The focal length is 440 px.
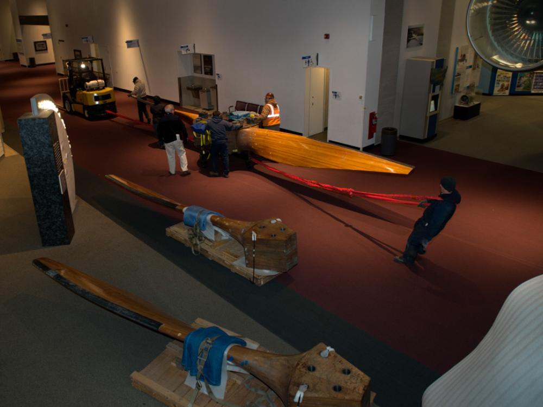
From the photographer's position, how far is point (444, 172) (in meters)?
10.6

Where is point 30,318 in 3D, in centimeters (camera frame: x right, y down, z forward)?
(-307, 146, 566)

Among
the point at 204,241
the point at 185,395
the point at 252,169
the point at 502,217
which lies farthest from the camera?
the point at 252,169

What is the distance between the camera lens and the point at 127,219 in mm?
8305

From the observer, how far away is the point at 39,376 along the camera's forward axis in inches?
186

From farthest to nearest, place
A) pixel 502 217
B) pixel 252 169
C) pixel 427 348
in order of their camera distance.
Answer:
1. pixel 252 169
2. pixel 502 217
3. pixel 427 348

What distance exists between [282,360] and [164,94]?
16.0m

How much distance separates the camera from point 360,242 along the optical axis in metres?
7.45

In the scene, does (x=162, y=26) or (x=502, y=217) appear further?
(x=162, y=26)

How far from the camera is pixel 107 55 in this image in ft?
67.7

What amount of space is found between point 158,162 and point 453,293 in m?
7.95

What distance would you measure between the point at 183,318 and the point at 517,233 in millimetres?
5873

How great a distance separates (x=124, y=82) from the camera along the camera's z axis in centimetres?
2017

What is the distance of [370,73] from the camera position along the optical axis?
36.8 ft

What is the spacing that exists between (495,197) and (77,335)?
8108 millimetres

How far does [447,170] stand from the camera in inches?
420

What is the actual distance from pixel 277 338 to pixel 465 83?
42.1 ft

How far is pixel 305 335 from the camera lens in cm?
532

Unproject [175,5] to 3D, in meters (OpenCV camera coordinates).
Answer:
(-3.45, -7.10, 15.91)

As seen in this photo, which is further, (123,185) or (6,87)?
(6,87)

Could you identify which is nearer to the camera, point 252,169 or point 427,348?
point 427,348

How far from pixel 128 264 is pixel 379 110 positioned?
318 inches

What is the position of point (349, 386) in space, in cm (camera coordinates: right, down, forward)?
(58, 136, 331)
